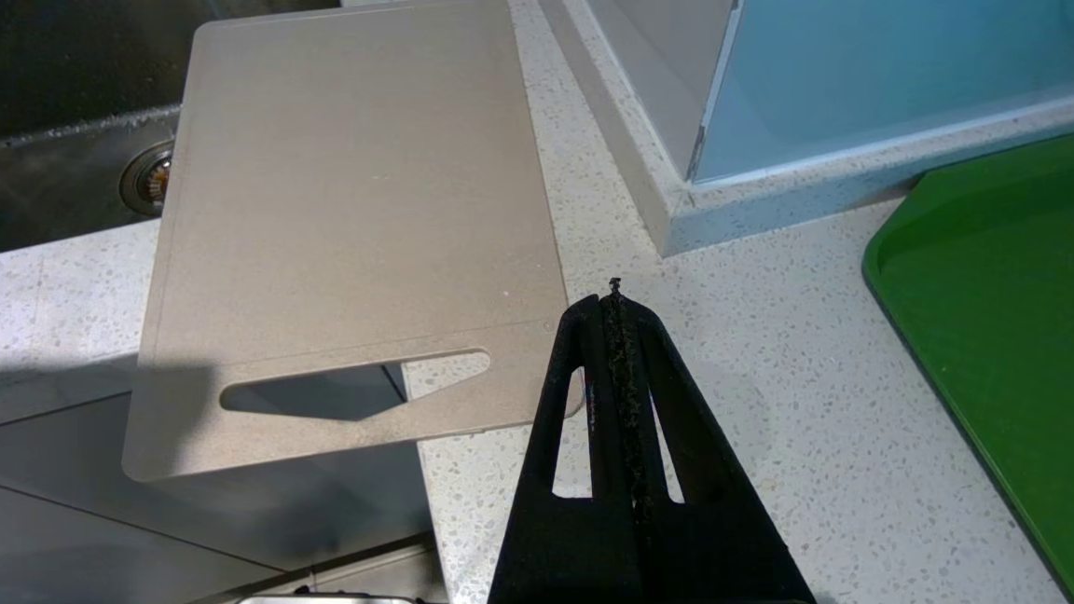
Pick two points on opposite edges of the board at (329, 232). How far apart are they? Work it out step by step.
Physical size ≈ 24.9 cm
Endpoints: (155, 255), (549, 204)
Apparent size = √((549 − 155)² + (255 − 204)²) = 397 px
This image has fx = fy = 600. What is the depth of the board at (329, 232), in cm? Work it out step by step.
Distance from the camera = focal length × physical size / apparent size = 600 × 24.9 / 397 = 37.6 cm
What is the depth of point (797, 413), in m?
0.317
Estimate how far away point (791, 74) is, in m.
0.279
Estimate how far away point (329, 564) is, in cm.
110.2
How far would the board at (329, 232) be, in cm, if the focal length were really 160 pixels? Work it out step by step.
Distance from the camera = focal length × physical size / apparent size = 160 × 24.9 / 397 = 10.0 cm
